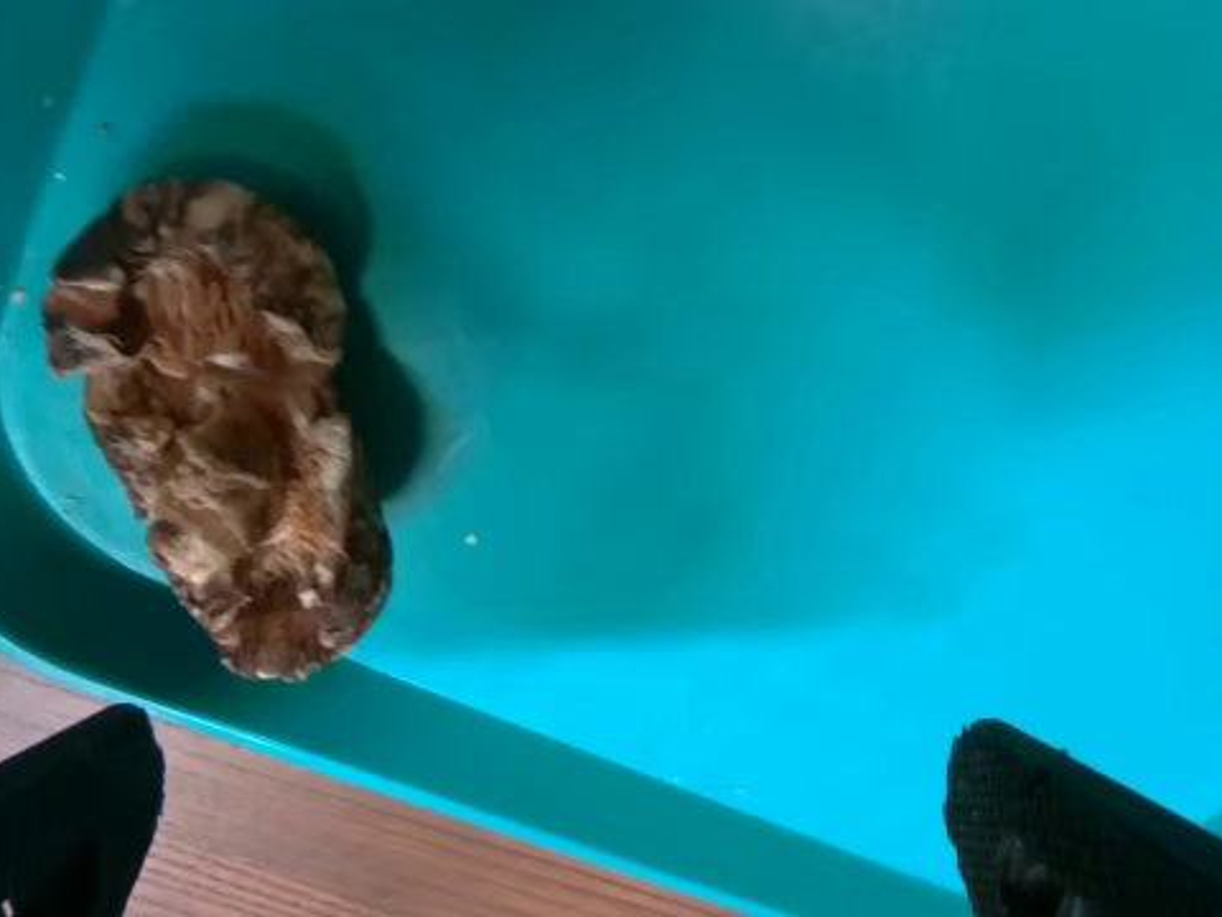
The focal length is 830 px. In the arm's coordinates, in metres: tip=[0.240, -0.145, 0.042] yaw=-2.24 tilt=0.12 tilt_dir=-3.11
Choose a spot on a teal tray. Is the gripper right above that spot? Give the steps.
Teal tray: at (856, 380)
Going straight down, the gripper lands at: (529, 501)
Gap right in the image ≈ 0.052 m
Gap up in the image ≈ 0.022 m
Image right, in the arm's axes = (cos(yaw), sin(yaw)) = (cos(-2.24), sin(-2.24)) = (-0.620, -0.784)
Image up, in the arm's axes = (-sin(yaw), cos(yaw)) = (0.784, -0.620)
Move = gap right × image right + gap up × image up = 0.052 × (-0.620, -0.784) + 0.022 × (0.784, -0.620) = (-0.015, -0.054) m
Target = tip + move = (0.240, -0.145) + (-0.015, -0.054) = (0.225, -0.199) m
Length of the move = √((-0.015)² + (-0.054)²) = 0.056 m
Lined up (within 0.02 m)? 0.056 ≥ 0.02, so no
